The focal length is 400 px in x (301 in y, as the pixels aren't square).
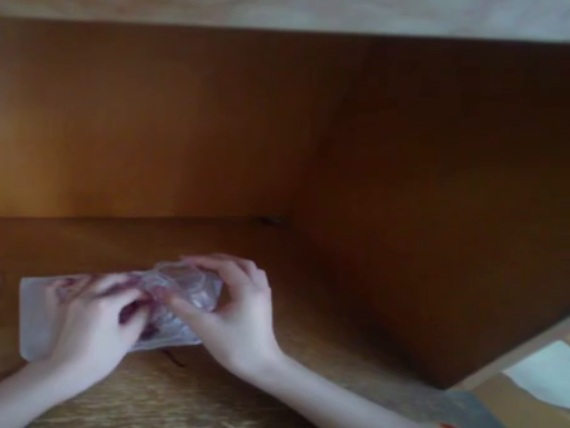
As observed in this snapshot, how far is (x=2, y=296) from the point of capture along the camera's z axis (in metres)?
0.331

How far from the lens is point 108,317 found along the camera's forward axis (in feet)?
0.884

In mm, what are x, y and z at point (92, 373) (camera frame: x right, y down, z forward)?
(-128, 151, 248)

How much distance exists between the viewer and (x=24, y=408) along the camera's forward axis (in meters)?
0.204

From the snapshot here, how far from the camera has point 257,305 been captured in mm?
315

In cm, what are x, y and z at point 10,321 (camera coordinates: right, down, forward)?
(-24.4, 13.1, 30.6)

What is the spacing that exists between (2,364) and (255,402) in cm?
21.3

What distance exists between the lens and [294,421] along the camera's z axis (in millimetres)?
312

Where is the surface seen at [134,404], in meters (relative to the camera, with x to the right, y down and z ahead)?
(-0.106, 0.195, 0.273)

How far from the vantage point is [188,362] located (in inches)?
13.06

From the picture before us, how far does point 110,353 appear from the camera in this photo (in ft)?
0.867

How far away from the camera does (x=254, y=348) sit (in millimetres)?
293

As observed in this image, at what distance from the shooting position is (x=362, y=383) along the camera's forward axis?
1.242 feet
